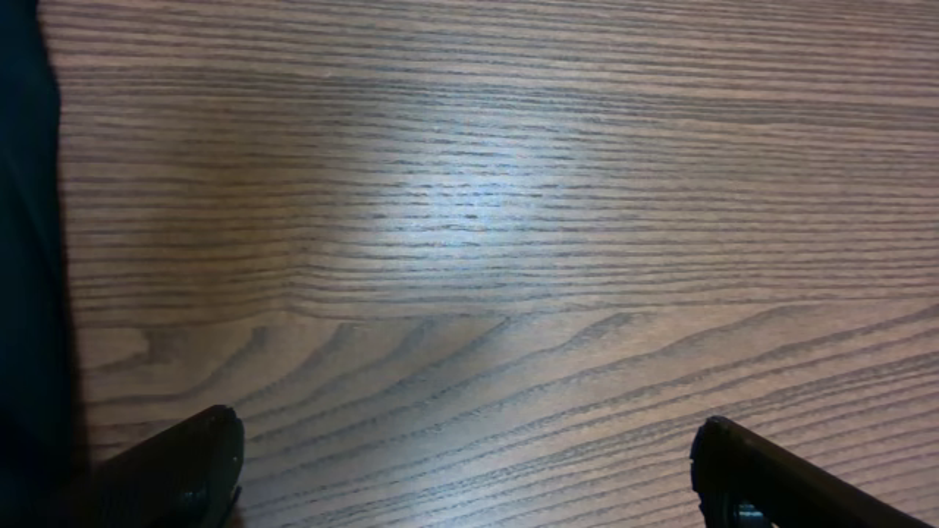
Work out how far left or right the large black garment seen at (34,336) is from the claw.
left: 13.7 cm
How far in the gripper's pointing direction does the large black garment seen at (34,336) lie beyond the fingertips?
5.3 cm
